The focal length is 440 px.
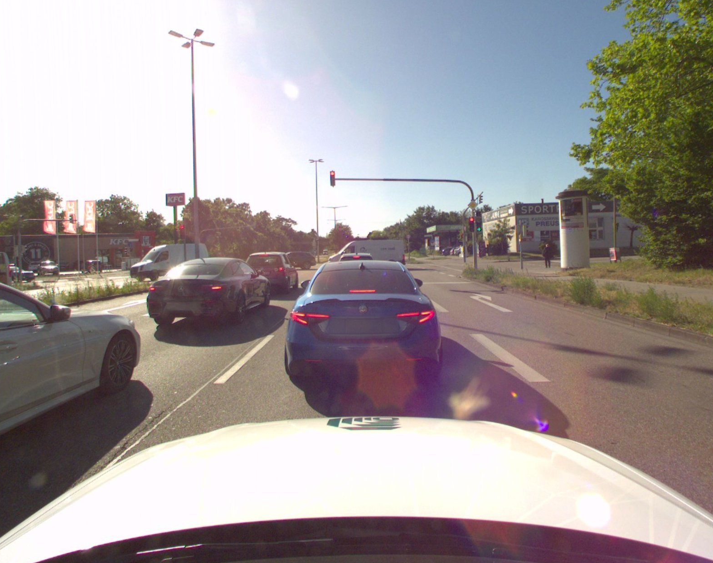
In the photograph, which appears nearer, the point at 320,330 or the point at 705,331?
the point at 320,330

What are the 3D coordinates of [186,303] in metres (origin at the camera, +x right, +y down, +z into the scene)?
(-3.39, 0.41, 8.84)

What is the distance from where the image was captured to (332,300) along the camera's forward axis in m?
4.75

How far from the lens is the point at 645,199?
1558 centimetres

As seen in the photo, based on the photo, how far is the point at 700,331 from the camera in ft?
24.1

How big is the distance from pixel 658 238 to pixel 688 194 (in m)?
1.76

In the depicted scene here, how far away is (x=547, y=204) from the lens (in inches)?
2139

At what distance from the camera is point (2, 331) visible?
3.46 metres

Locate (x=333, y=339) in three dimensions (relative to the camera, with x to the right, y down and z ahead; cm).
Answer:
(-24, 60, 474)

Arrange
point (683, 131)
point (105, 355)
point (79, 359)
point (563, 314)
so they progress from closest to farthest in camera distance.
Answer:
point (79, 359), point (105, 355), point (563, 314), point (683, 131)

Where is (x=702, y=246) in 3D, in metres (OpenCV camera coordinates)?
(11.30, -1.15, 14.29)

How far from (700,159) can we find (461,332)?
1180 cm

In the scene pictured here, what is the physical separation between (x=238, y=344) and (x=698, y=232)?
591 inches

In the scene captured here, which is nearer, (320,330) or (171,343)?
(320,330)

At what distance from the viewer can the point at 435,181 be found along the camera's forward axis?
80.6 feet

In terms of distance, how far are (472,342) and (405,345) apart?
3028 mm

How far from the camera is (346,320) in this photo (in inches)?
189

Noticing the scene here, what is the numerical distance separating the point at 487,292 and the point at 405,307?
40.1 feet

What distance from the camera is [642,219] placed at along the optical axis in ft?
51.4

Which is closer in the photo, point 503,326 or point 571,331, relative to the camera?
point 571,331

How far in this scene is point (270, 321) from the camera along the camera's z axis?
9747 mm

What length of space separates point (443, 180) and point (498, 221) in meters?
40.6

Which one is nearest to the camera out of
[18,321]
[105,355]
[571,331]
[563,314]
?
[18,321]
